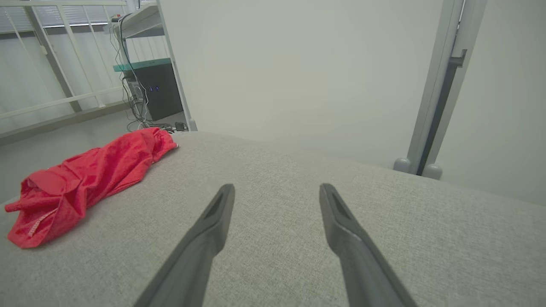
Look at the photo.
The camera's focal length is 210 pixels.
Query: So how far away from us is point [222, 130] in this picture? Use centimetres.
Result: 96.5 cm.
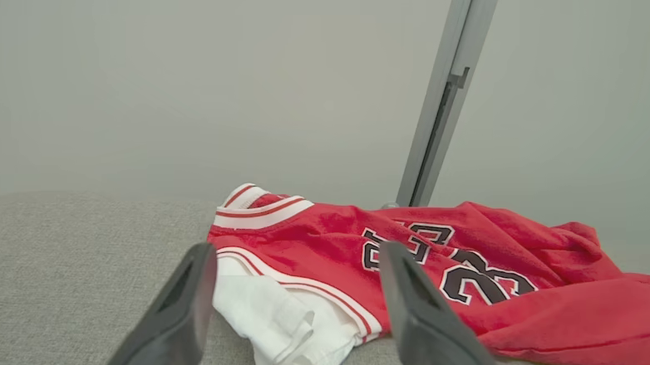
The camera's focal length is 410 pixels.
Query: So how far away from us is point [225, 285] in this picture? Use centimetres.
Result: 24.3 cm.
